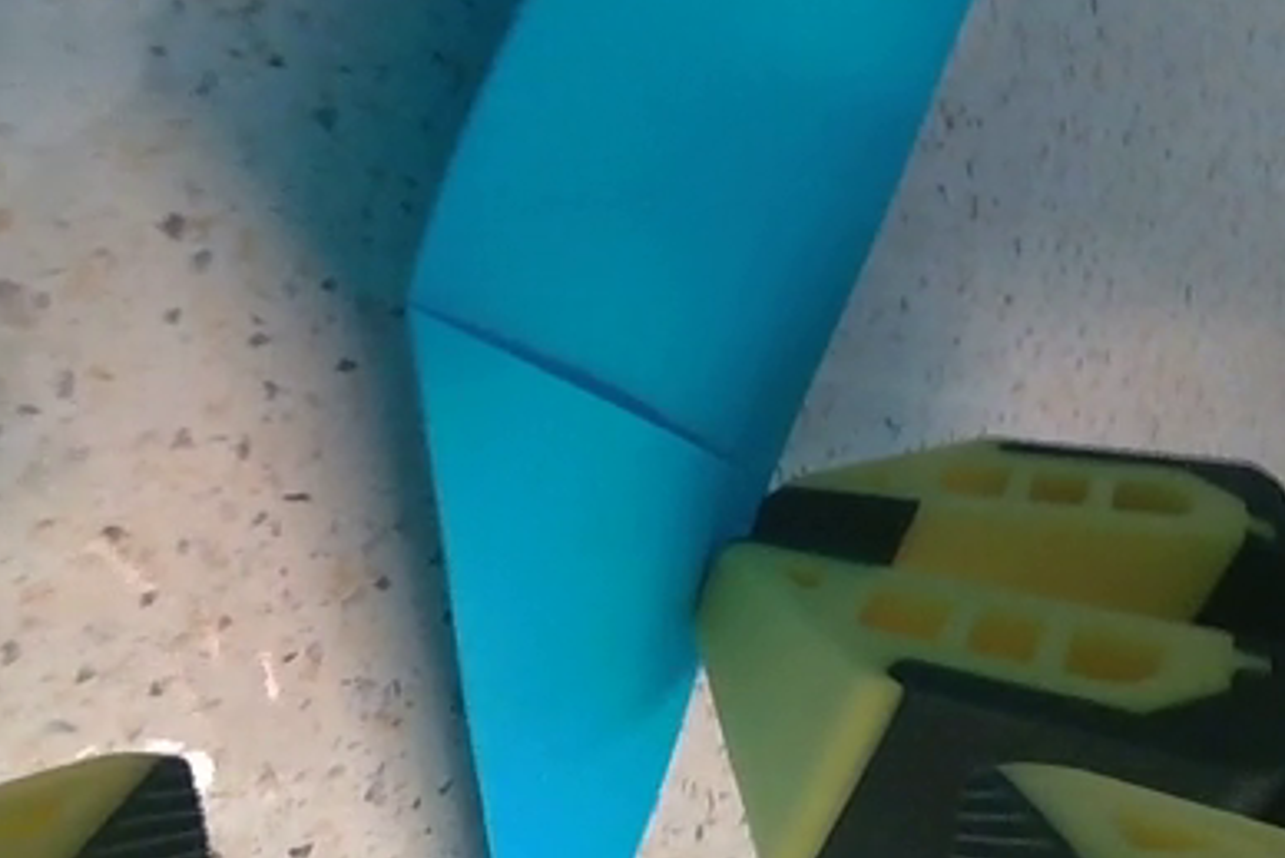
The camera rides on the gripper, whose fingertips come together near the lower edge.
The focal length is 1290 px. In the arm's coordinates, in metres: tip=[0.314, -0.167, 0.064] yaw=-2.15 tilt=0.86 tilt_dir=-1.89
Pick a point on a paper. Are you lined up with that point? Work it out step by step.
Paper: at (730, 150)
Where the gripper would land if lowered straight down: (171, 584)
Gap right in the picture ≈ 0.067 m
Gap up in the picture ≈ 0.038 m
Picture right, in the arm's axes = (cos(yaw), sin(yaw)) = (cos(-2.15), sin(-2.15)) = (-0.547, -0.837)
Picture up, in the arm's axes = (-sin(yaw), cos(yaw)) = (0.837, -0.547)
Move = gap right * picture right + gap up * picture up = 0.067 * (-0.547, -0.837) + 0.038 * (0.837, -0.547) = (-0.005, -0.077) m
New position = tip + move = (0.314, -0.167) + (-0.005, -0.077) = (0.309, -0.244) m
Length of the move = sqrt((-0.005)^2 + (-0.077)^2) = 0.077 m
Lined up (within 0.02 m)? 0.077 >= 0.02, so no
